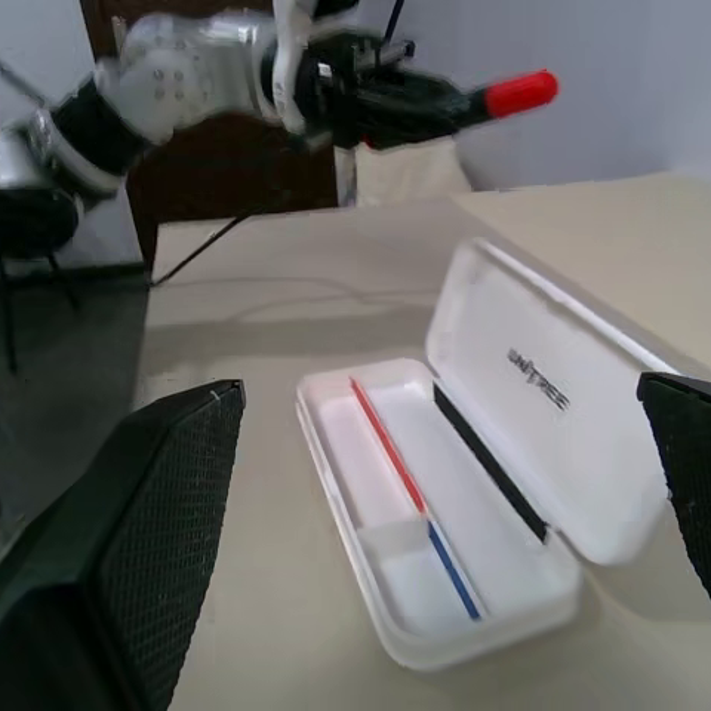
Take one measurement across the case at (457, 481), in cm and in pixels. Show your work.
Actual size: about 15.0 cm
Opposite edges: (354, 569), (627, 337)
Size in pixels = sqrt((627 - 354)^2 + (569 - 337)^2) = 358 px
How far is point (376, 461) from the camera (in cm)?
32.0
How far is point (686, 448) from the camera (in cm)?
8.7
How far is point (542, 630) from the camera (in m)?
0.230
